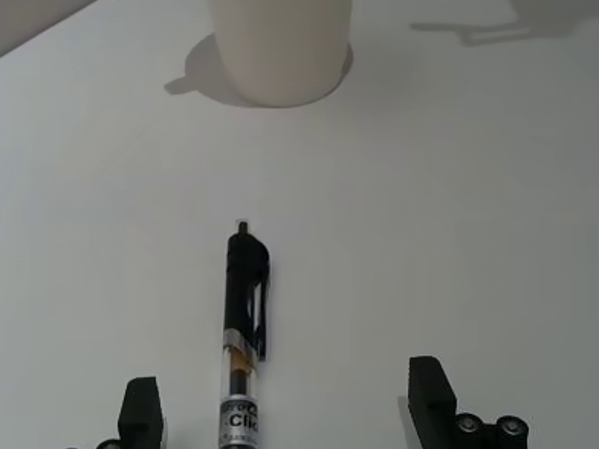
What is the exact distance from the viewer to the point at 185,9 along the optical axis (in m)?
0.36

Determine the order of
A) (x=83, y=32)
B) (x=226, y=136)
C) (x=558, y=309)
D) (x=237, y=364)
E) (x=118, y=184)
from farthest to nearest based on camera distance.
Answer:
(x=83, y=32)
(x=226, y=136)
(x=118, y=184)
(x=558, y=309)
(x=237, y=364)

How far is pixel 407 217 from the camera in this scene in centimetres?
24.5

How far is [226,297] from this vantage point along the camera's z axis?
210mm

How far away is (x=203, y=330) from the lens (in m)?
0.21

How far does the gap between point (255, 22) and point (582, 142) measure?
15.5 centimetres

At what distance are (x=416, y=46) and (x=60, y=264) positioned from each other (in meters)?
0.22

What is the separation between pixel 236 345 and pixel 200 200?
77 mm

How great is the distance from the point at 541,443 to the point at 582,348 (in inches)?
1.50

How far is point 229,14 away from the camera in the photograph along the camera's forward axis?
0.858 feet

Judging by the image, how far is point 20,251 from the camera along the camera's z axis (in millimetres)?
230

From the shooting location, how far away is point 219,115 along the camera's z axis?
0.960 feet

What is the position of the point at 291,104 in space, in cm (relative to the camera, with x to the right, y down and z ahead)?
(-0.4, -5.9, 29.4)

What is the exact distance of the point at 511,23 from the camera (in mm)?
347

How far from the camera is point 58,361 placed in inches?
7.88

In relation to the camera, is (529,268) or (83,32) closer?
(529,268)

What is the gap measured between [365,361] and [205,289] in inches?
2.49

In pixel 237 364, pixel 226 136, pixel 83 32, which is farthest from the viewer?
pixel 83 32

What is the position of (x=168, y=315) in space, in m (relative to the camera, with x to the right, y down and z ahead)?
(-0.047, 0.032, 0.214)

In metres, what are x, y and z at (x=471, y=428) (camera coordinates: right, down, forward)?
(0.043, 0.051, 0.157)

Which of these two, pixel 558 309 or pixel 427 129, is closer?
pixel 558 309

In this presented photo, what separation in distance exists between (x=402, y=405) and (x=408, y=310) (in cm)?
3.5

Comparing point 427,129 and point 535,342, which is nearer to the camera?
point 535,342
